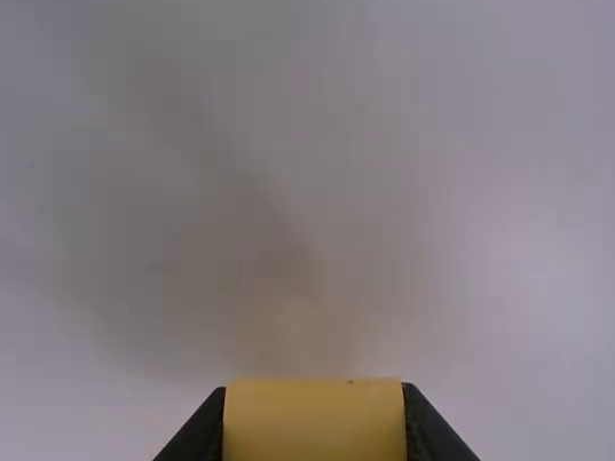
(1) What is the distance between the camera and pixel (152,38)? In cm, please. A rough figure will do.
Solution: 8
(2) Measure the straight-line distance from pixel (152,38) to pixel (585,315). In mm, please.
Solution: 130
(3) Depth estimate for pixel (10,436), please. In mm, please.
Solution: 126
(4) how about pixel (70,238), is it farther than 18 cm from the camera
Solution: no
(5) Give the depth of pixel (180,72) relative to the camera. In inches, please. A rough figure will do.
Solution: 3
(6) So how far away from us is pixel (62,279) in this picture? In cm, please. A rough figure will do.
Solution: 10
